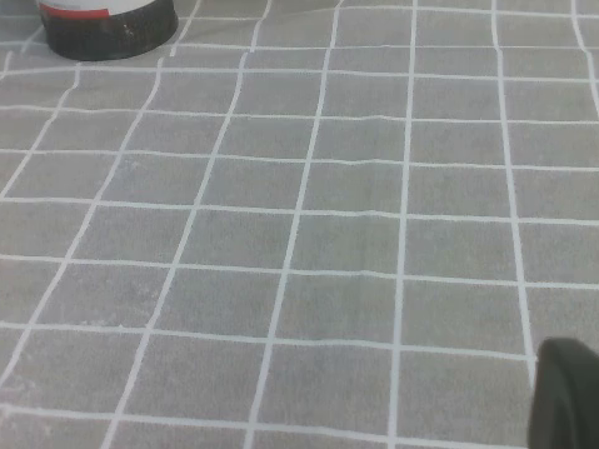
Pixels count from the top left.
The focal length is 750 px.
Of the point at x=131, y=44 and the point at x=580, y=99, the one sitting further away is the point at x=131, y=44.
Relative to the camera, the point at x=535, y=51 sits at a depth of 44.8 centimetres.
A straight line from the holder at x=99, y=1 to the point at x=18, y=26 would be 9.3 centimetres long.
